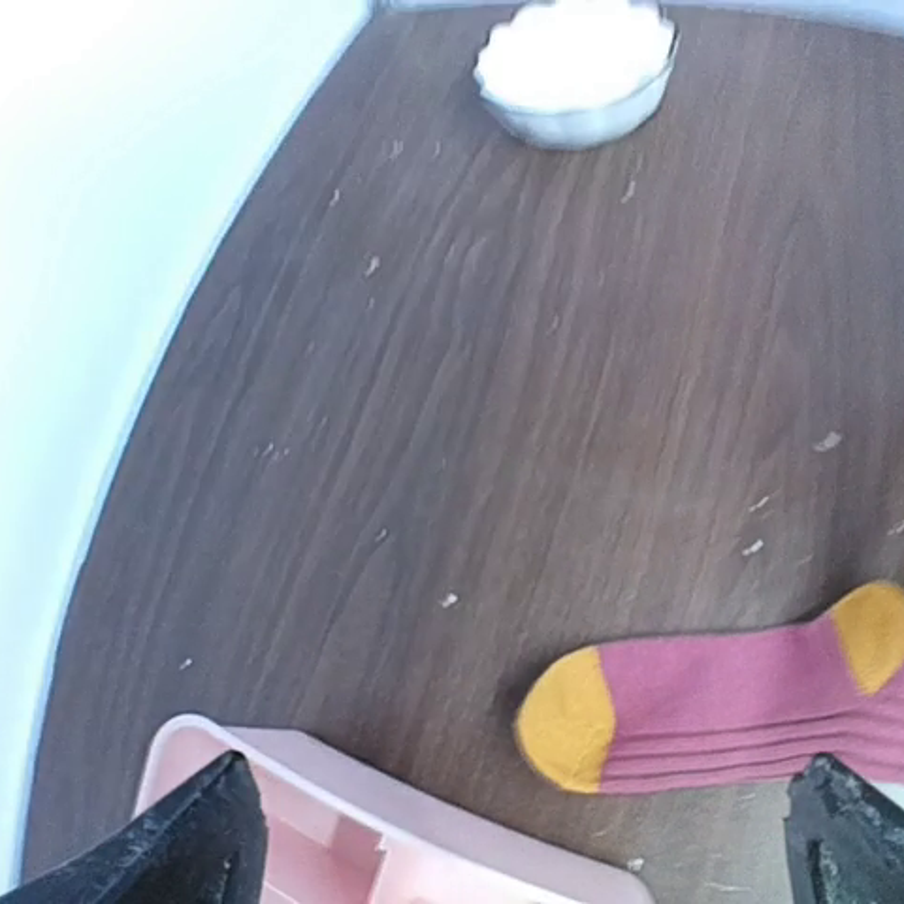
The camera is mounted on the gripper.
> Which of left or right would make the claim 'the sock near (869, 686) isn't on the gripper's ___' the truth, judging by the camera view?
Left.
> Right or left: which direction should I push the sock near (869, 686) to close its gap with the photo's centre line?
Left.
